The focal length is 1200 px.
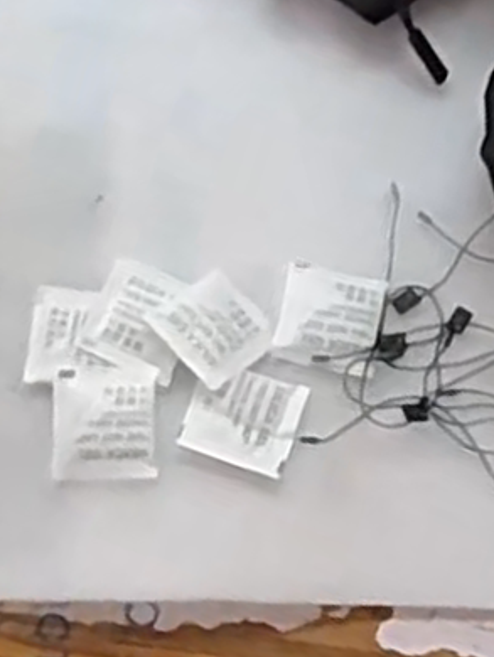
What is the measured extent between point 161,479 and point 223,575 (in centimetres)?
4.3

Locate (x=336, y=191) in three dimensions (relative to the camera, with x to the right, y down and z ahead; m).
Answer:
(0.037, -0.056, 0.494)

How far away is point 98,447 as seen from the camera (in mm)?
454

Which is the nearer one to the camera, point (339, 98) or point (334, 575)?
point (334, 575)

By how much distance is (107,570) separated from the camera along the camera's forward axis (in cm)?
44.9

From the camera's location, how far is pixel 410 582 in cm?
44.9

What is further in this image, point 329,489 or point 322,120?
point 322,120

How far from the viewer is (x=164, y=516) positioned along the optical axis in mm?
450

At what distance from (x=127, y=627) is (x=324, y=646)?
2.94 inches

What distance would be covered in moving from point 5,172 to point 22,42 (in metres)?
0.061

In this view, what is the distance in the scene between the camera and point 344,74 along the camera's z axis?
0.509m

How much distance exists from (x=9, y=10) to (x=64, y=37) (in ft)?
0.101

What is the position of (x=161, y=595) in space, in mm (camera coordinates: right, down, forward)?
(-32, 101, 447)

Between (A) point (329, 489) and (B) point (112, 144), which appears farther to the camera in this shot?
(B) point (112, 144)

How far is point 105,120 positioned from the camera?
1.657ft

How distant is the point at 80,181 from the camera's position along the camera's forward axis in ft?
1.631

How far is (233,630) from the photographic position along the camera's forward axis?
446 mm

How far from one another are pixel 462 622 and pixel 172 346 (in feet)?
0.499

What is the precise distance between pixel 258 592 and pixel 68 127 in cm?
20.9

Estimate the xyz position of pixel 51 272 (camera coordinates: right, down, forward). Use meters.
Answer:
(-0.078, -0.022, 0.480)

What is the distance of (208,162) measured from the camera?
1.630 feet
